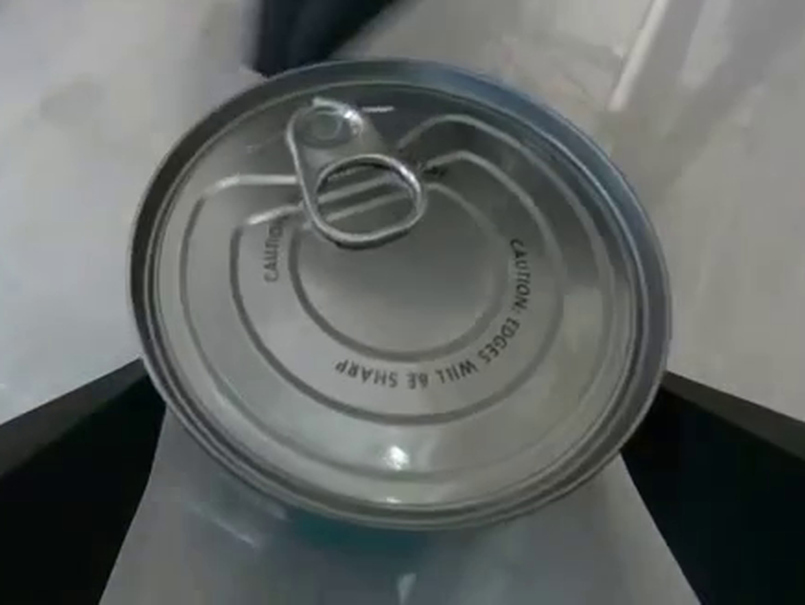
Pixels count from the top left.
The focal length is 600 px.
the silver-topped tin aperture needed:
8 cm
